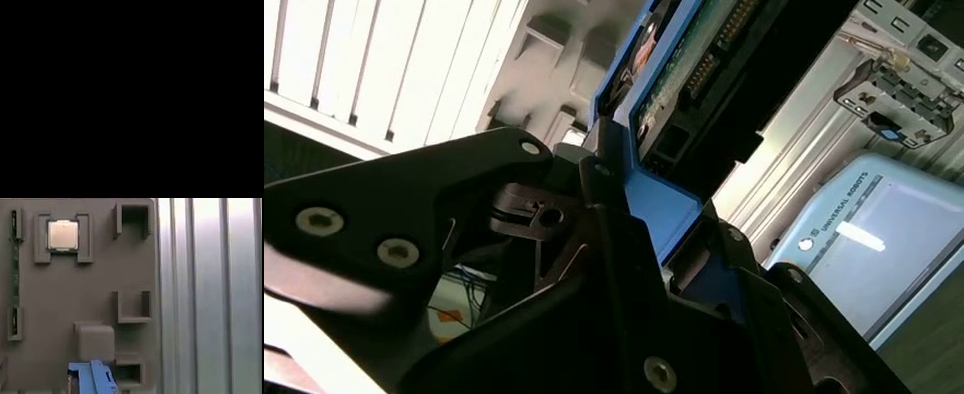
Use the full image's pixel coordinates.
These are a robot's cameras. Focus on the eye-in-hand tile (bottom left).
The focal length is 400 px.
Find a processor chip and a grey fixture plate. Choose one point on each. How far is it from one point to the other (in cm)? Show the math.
Processor chip: at (62, 234), depth ≈ 43.7 cm
Grey fixture plate: at (64, 292), depth ≈ 44.8 cm
Offset in the image plane ≈ 6.4 cm
Depth offset = 44.8 − 43.7 = 1.1 cm
Total distance = √(offset in the image plane² + depth offset²) = √(6.4² + 1.1²) = 6.5 cm
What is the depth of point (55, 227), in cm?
43.8
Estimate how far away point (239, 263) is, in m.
0.459
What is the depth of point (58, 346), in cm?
44.9
